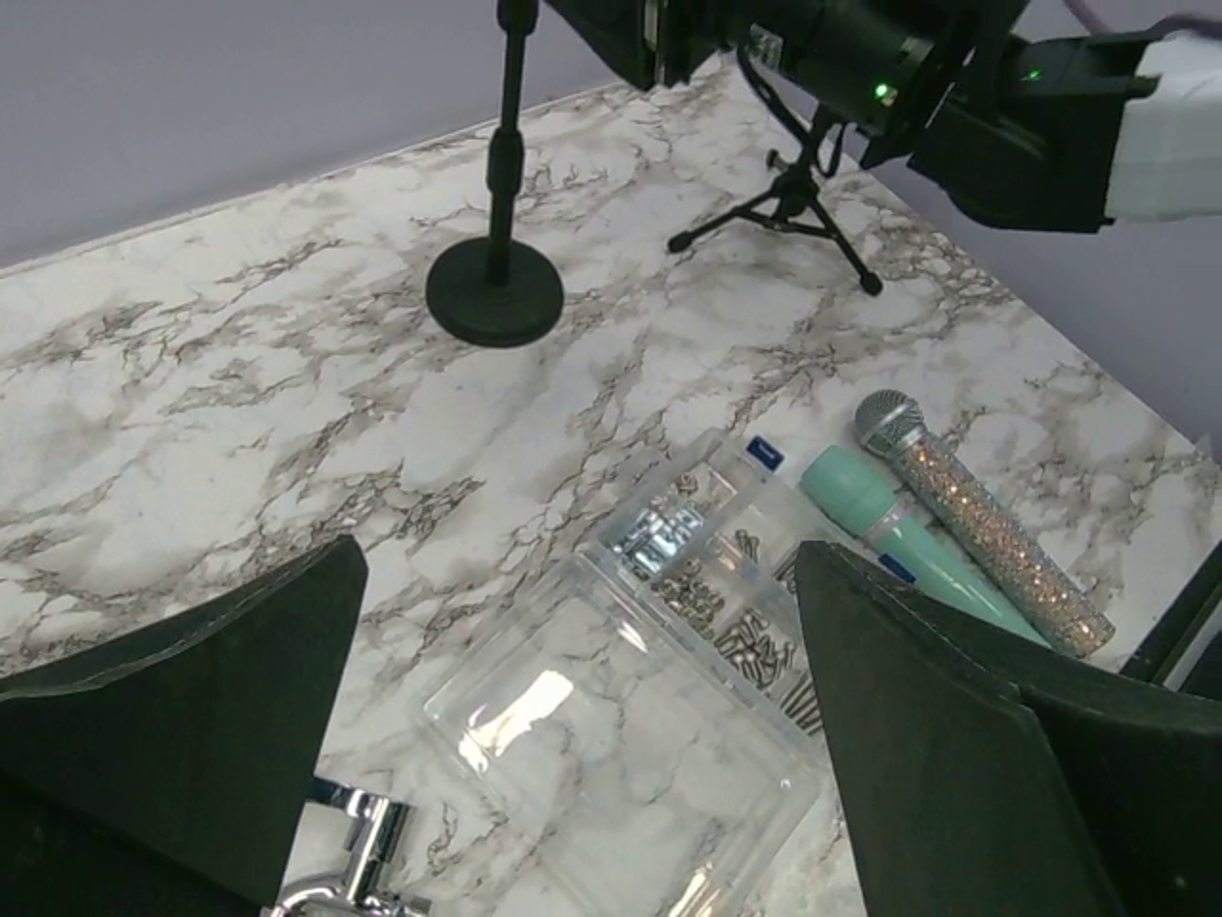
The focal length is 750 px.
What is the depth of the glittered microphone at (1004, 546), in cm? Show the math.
Real size ≈ 23.4 cm
Edge pixels: (866, 399), (1099, 646)
Apparent size = √((1099 − 866)² + (646 − 399)²) = 340 px
Depth = focal length × real size / apparent size = 750 × 23.4 / 340 = 51.6 cm
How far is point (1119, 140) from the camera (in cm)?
28.1
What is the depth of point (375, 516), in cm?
48.9
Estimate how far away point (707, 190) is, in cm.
73.1
